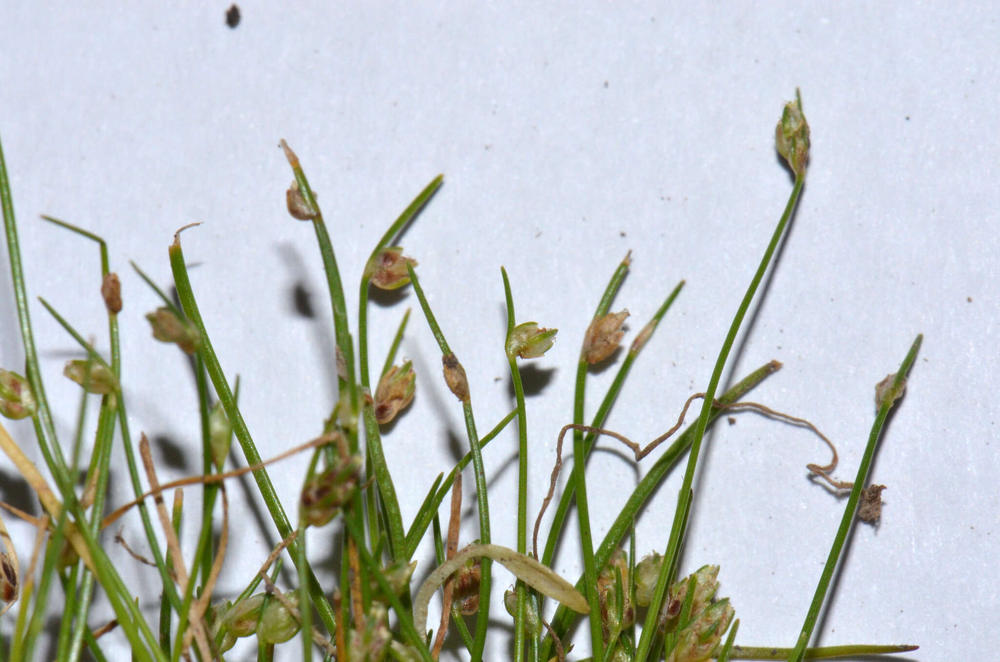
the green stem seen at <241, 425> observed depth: 4.9 cm
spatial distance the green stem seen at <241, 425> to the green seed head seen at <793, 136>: 2.9 cm
